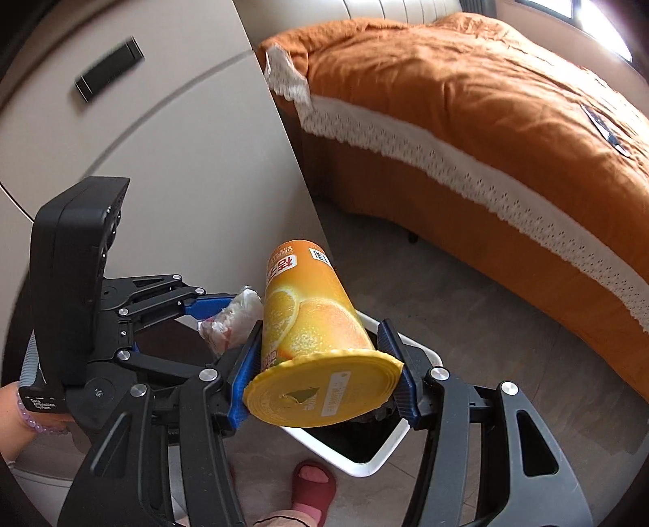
Q1. What's the depth to point (199, 387)?
A1. ~2.6 inches

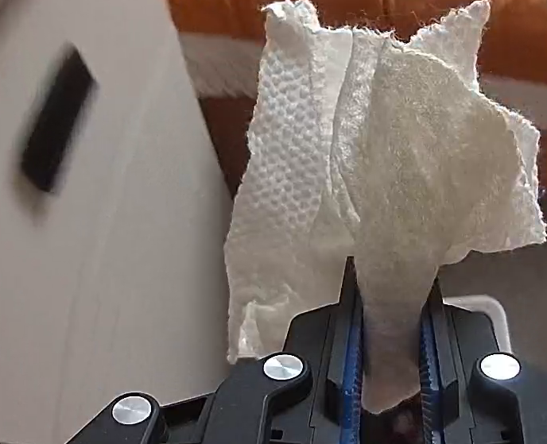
Q2. What's the depth to point (280, 397)?
A2. ~3.0 inches

